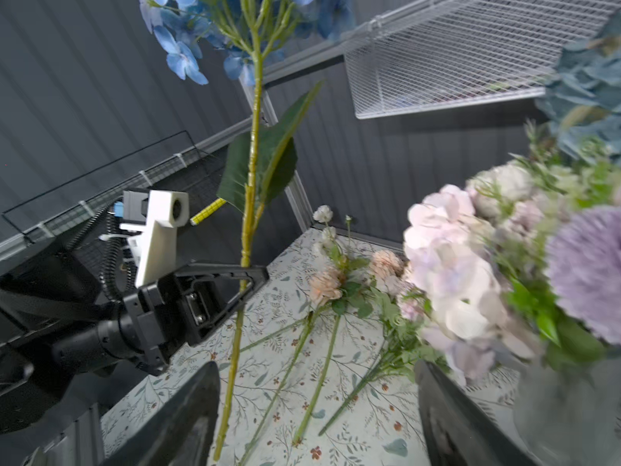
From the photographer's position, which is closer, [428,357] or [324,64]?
[428,357]

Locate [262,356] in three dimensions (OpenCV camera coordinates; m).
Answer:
(-0.103, 0.249, 0.575)

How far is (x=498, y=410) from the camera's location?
1.159ft

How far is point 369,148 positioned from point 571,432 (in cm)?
51.5

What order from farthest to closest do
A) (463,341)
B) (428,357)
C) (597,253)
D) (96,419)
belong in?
(96,419) → (428,357) → (463,341) → (597,253)

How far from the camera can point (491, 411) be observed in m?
0.355

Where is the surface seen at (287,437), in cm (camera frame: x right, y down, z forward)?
(-3.6, 31.0, 43.2)

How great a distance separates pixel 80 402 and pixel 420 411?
2.705 ft

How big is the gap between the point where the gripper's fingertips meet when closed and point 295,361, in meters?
0.480

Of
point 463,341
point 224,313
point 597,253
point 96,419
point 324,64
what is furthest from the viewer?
point 96,419

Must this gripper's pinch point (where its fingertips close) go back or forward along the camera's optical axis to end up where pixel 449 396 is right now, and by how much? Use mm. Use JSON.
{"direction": "back", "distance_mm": 21}

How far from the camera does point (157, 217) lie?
235mm

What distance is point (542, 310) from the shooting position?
131 mm

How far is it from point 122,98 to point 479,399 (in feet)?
2.775

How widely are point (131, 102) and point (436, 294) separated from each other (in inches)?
27.95

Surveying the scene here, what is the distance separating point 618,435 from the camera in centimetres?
29.1

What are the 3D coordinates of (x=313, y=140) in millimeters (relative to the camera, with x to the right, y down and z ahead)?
(11, -235, 706)

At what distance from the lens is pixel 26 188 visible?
1.677 ft

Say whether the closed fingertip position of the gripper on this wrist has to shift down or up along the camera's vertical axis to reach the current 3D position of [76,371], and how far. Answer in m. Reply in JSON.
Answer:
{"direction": "down", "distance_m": 0.065}

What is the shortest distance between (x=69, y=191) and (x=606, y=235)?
2.497 feet

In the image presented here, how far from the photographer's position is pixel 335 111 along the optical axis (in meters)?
0.600

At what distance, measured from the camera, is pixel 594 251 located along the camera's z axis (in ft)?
0.351

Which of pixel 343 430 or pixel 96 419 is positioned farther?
pixel 96 419

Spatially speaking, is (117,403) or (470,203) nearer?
(470,203)

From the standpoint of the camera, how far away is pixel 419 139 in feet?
1.627

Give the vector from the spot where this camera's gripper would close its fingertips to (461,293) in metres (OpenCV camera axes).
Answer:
(0.083, -0.016, 0.052)

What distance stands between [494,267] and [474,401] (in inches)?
13.19
